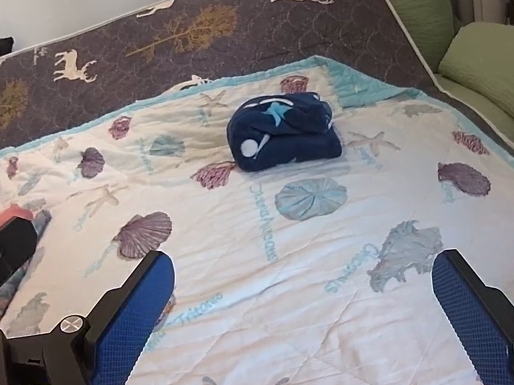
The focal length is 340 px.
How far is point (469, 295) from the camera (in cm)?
8.3
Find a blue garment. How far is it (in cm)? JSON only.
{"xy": [279, 129], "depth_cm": 59.7}
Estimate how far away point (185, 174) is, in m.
0.622
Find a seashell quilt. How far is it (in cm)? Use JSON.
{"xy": [306, 353], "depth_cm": 27.4}
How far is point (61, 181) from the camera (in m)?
0.830
